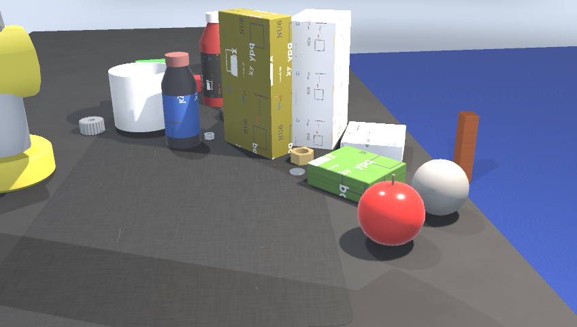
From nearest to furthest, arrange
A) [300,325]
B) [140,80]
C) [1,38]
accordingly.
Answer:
[300,325] → [1,38] → [140,80]

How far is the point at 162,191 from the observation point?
25.43 inches

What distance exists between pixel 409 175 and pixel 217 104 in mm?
375

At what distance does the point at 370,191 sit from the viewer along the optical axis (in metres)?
0.52

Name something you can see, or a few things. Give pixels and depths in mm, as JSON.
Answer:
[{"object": "nut", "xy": [301, 155], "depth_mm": 706}, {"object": "mug", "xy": [137, 96], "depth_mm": 805}, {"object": "box", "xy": [320, 77], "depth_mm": 724}, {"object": "ball", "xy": [441, 187], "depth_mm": 557}]

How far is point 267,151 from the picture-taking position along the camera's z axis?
0.73m

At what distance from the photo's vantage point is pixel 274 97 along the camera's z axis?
2.294ft

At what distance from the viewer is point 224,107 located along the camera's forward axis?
769 millimetres

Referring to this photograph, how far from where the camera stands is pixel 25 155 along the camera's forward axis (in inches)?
25.71

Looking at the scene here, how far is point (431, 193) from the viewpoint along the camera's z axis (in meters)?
0.56

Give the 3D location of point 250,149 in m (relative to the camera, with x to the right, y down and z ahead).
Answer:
(-0.049, -0.018, 0.752)

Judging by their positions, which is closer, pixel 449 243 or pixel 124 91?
pixel 449 243

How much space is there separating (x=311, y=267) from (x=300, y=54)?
31.3 cm

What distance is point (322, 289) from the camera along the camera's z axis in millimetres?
472

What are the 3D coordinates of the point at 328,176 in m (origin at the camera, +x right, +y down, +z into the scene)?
(0.044, 0.015, 0.634)

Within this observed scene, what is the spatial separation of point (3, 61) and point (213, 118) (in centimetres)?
32.9

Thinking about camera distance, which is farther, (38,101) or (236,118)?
(38,101)

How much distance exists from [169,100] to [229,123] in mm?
84
